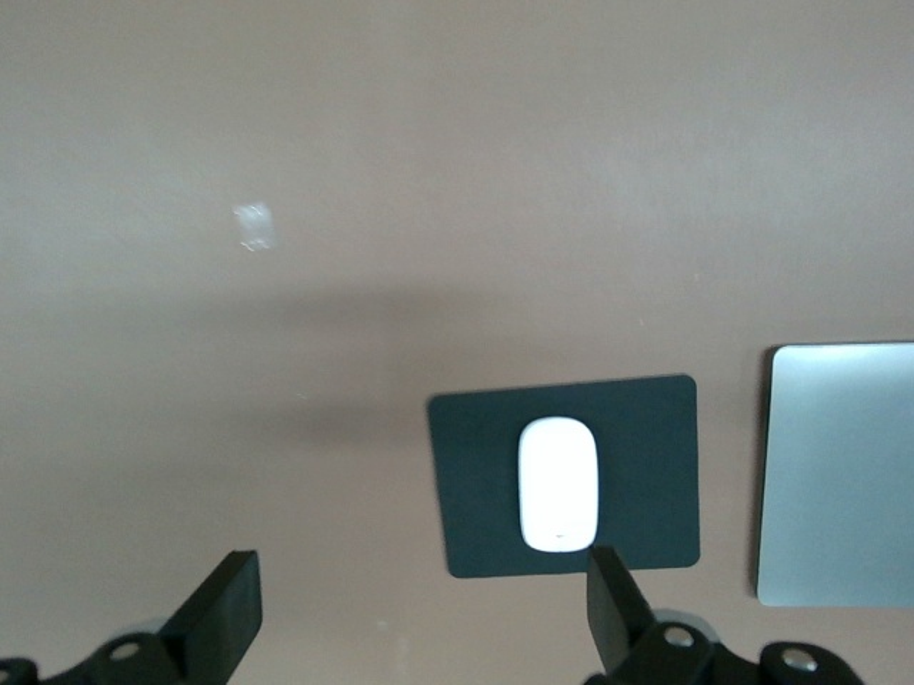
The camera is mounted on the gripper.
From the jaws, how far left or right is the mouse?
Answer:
Measured sideways from the fingers, the position of the mouse is 8.3 cm right.
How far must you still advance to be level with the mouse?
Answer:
The gripper's remaining advance to be level with the mouse is 25.5 cm.
